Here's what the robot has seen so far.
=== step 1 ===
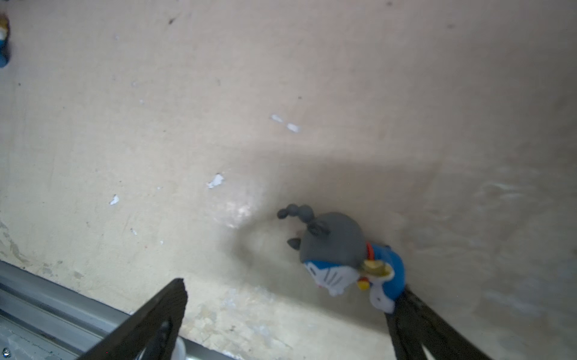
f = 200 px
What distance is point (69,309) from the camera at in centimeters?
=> 17.3 centimeters
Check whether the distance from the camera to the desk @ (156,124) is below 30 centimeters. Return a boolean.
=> true
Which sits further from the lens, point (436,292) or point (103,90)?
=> point (103,90)
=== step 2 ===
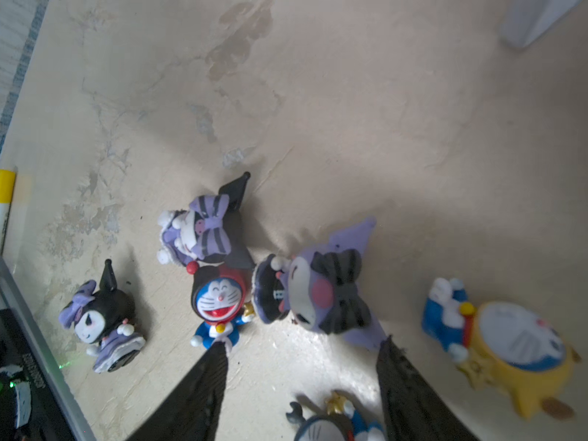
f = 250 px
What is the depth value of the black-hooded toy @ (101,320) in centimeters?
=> 17.4 centimeters
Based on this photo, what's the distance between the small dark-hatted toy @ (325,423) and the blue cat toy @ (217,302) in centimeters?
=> 7.4 centimeters
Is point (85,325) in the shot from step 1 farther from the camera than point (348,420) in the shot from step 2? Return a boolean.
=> true
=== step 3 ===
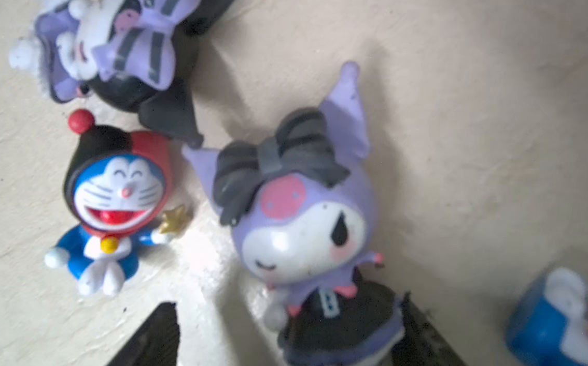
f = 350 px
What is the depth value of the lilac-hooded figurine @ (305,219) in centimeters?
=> 7.8 centimeters
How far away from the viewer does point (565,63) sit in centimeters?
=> 9.4 centimeters
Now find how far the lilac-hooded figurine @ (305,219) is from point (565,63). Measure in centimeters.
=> 8.2 centimeters
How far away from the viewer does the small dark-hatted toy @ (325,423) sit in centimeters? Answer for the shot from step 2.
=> 11.4 centimeters
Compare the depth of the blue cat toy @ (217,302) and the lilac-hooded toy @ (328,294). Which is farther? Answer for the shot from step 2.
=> the blue cat toy
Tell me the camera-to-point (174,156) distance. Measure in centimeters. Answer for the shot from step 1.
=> 12.0 centimeters
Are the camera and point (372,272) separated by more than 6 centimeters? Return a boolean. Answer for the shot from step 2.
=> true
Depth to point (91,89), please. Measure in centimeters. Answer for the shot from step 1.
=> 12.8 centimeters
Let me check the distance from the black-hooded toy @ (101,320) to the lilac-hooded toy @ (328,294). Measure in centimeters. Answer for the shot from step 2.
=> 16.6 centimeters
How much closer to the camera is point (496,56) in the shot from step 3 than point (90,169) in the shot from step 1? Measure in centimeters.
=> 4.1 centimeters
